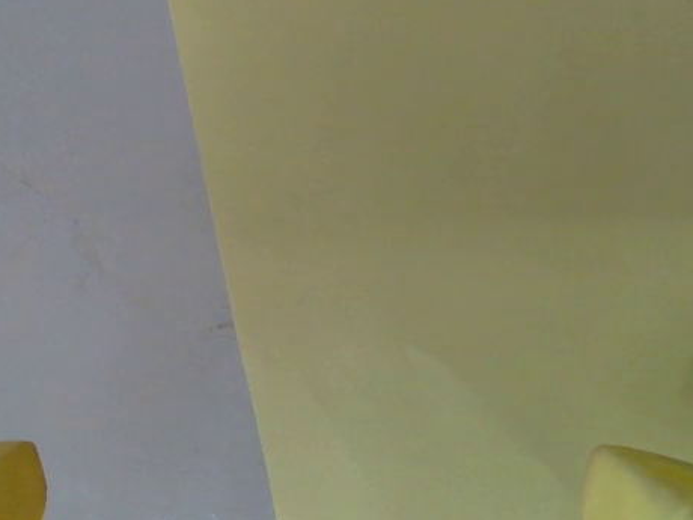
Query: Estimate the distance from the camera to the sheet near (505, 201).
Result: I'd say 107 mm.
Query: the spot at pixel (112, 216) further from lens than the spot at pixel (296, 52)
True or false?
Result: True
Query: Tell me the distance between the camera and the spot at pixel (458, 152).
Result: Estimated at 107 mm.
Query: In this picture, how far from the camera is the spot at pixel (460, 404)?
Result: Approximately 121 mm.
